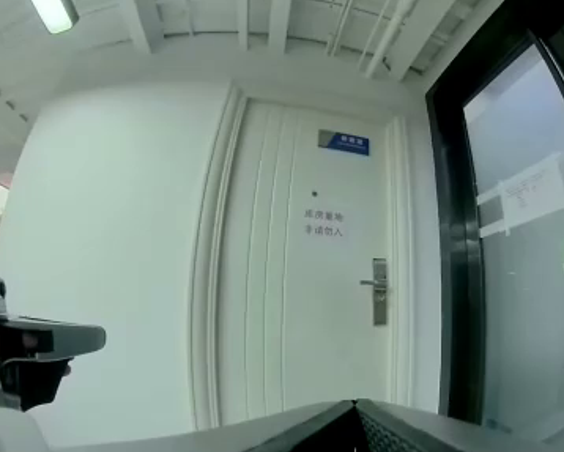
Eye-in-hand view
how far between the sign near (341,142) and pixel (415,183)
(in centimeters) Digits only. 46.5
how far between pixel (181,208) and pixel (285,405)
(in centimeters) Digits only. 100.0
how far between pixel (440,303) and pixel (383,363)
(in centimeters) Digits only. 43.8
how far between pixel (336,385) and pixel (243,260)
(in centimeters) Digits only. 71.2
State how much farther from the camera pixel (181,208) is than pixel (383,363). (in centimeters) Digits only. 20.3
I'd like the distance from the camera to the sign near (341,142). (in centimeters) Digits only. 129.1
